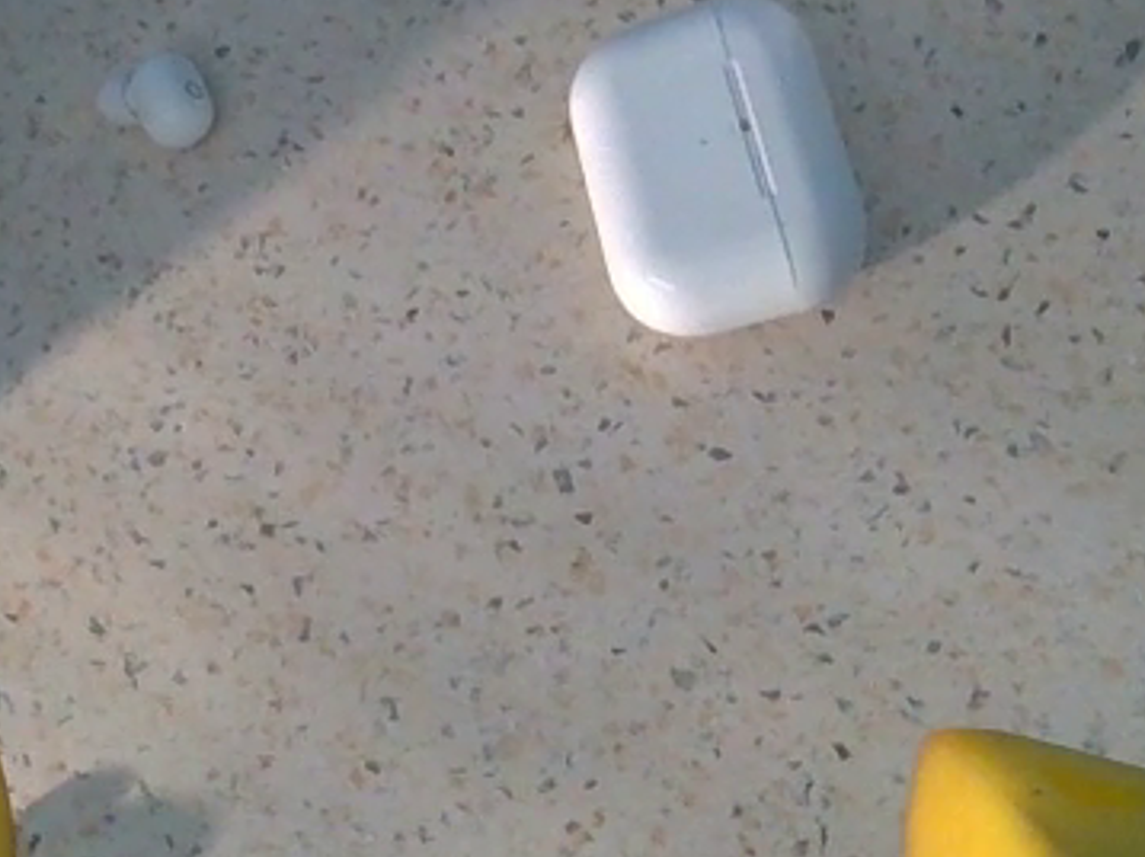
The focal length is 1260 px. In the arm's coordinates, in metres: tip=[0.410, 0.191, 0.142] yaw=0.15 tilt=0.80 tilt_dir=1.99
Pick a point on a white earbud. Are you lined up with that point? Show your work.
White earbud: at (158, 94)
Where the gripper would land if it went straight down: (658, 753)
Error right in the image ~ -0.094 m
Error up in the image ~ 0.130 m
Image right, in the arm's axes = (cos(yaw), sin(yaw)) = (cos(0.15), sin(0.15)) = (0.989, 0.149)
Image up, in the arm's axes = (-sin(yaw), cos(yaw)) = (-0.149, 0.989)
Move = error right * image right + error up * image up = -0.094 * (0.989, 0.149) + 0.130 * (-0.149, 0.989) = (-0.112, 0.115) m
Goal = tip + move = (0.410, 0.191) + (-0.112, 0.115) = (0.298, 0.306) m
Distance to move = sqrt((-0.112)**2 + 0.115**2) = 0.161 m
Lined up (within 0.02 m)? 0.161 >= 0.02, so no
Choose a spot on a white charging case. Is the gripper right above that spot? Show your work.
White charging case: at (721, 177)
Where the gripper would land if it went straight down: (658, 753)
Error right in the image ~ 0.019 m
Error up in the image ~ 0.093 m
Image right, in the arm's axes = (cos(yaw), sin(yaw)) = (cos(0.15), sin(0.15)) = (0.989, 0.149)
Image up, in the arm's axes = (-sin(yaw), cos(yaw)) = (-0.149, 0.989)
Move = error right * image right + error up * image up = 0.019 * (0.989, 0.149) + 0.093 * (-0.149, 0.989) = (0.005, 0.095) m
Goal = tip + move = (0.410, 0.191) + (0.005, 0.095) = (0.415, 0.286) m
Distance to move = sqrt(0.005**2 + 0.095**2) = 0.095 m
Lined up (within 0.02 m)? 0.095 >= 0.02, so no
